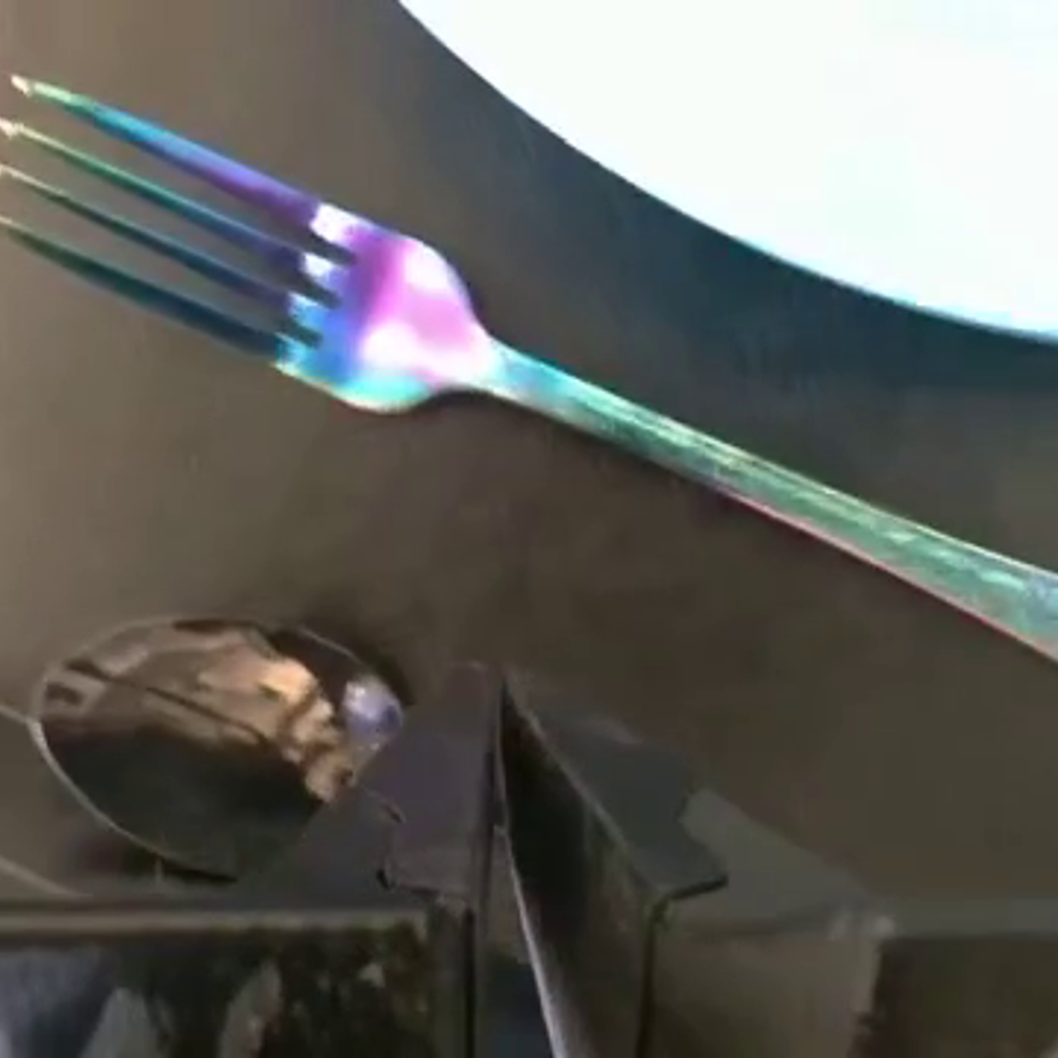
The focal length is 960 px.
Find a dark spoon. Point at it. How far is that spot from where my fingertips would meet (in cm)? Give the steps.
Where the fingertips would meet: pixel (496, 704), depth ≈ 11.0 cm
Dark spoon: pixel (198, 739), depth ≈ 13.3 cm
Ahead = object depth - fingertip depth = 13.3 - 11.0 = 2.3 cm
Right of the fingertips ≈ -3.9 cm
Down from the fingertips ≈ 0.9 cm
Total distance = √(ahead² + right² + down²) = √(2.3² + (-3.9)² + 0.9²) = 4.6 cm
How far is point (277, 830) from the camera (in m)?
0.132
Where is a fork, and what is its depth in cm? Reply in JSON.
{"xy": [636, 415], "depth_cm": 13.6}
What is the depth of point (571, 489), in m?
0.140
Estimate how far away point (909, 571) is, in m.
0.132
